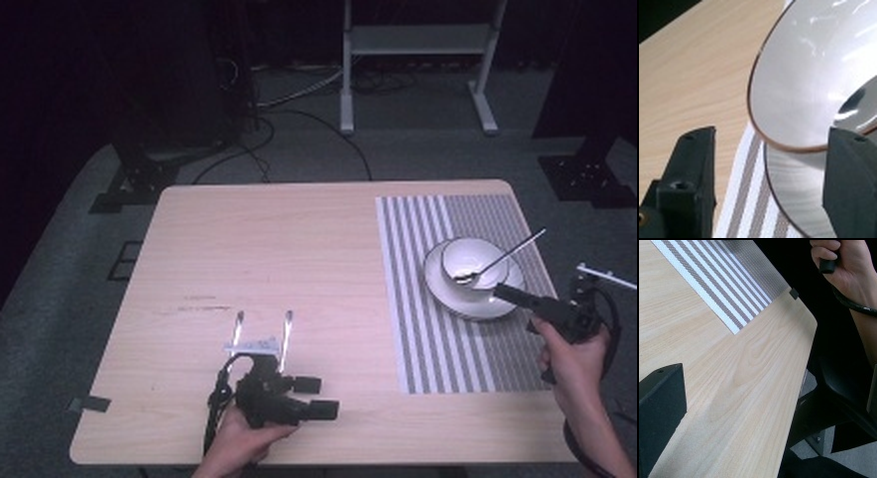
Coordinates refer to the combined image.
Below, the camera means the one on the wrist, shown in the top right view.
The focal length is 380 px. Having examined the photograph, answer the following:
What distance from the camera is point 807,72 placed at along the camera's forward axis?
0.702 ft

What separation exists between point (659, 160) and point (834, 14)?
0.890 ft

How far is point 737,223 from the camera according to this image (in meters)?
0.268

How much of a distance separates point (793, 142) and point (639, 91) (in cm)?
45.7

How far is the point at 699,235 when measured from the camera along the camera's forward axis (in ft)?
0.245

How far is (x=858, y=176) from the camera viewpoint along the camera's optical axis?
81mm

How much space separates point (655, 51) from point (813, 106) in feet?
1.595

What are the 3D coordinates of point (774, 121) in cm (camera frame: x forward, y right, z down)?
(19.0, 0.8, 0.1)

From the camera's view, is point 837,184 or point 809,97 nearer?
point 837,184

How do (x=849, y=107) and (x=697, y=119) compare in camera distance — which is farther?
(x=697, y=119)

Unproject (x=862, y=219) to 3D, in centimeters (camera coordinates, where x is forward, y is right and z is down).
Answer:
(7.9, 2.1, 2.1)

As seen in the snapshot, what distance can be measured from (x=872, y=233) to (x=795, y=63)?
14.9cm

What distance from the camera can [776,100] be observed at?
0.203 metres

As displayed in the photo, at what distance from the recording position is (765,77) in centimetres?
20.8

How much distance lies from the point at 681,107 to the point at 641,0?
119.8cm

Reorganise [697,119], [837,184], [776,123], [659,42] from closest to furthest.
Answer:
[837,184], [776,123], [697,119], [659,42]

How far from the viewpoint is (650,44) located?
2.254ft

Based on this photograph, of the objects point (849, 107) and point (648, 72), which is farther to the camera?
point (648, 72)

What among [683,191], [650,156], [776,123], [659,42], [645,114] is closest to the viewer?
[683,191]

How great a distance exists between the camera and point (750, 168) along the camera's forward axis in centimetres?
29.1

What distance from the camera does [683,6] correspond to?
5.306ft

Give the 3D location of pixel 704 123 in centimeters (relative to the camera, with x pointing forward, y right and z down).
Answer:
(38.1, -5.4, 0.4)

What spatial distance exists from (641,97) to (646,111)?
6.0 cm
